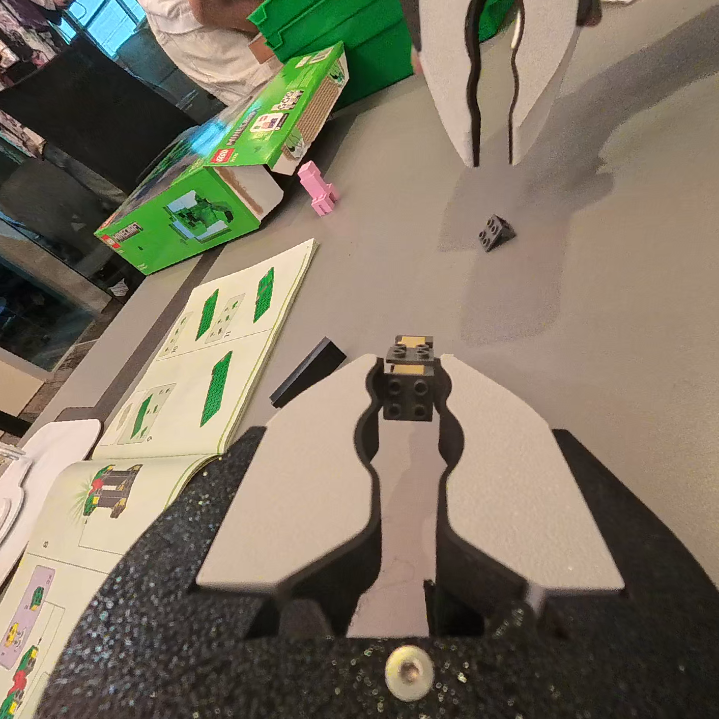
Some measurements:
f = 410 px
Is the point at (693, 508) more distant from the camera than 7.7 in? nope
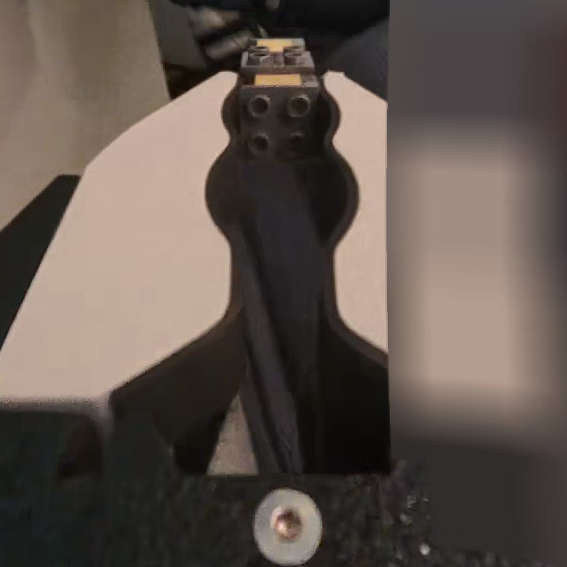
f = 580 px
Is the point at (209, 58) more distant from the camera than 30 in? nope
